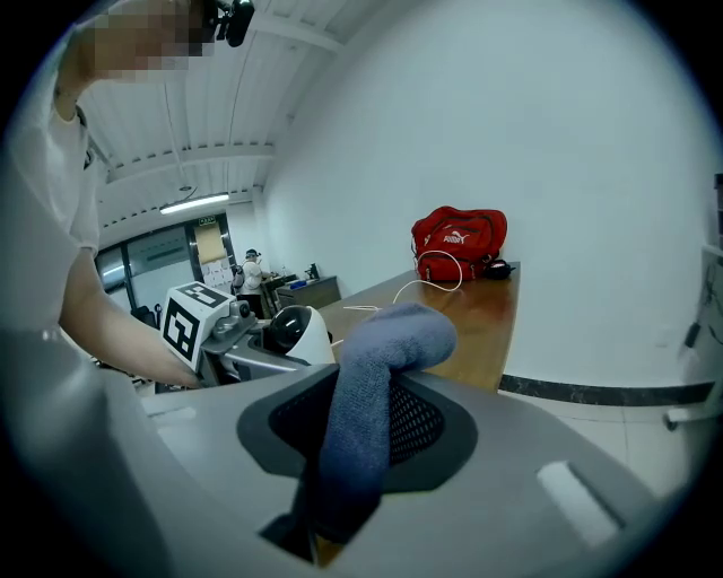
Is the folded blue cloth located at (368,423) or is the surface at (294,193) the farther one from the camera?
The surface at (294,193) is deeper.
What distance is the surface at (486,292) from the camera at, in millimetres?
That's 403 millimetres.
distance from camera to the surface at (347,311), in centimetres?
Looks like 56 centimetres.
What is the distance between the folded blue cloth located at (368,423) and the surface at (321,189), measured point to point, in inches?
Around 70 inches, point to point.
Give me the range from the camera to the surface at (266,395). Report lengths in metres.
Estimated at 0.06 metres.
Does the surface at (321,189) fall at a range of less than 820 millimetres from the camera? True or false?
false
